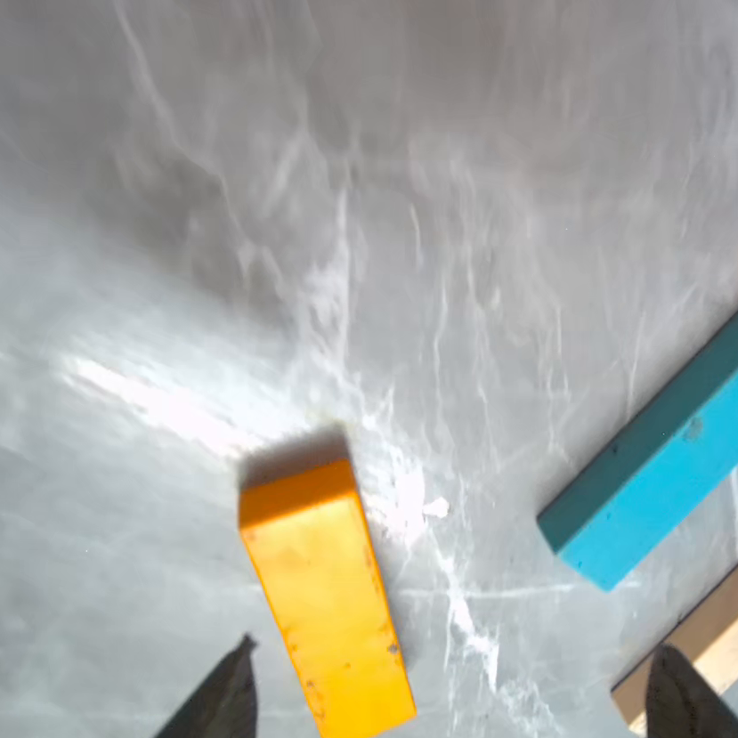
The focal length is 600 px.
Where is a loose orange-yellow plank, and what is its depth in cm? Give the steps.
Location: (329, 605)
Edge pixels: (279, 624), (383, 592)
Size in the image = √((383 - 279)² + (624 - 592)²) = 109 px
True size ≈ 2.7 cm
Distance = focal length × true size / size in the image = 600 × 2.7 / 109 = 14.9 cm
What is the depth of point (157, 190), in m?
0.117
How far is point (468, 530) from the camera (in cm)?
17.9
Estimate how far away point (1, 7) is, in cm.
9.8
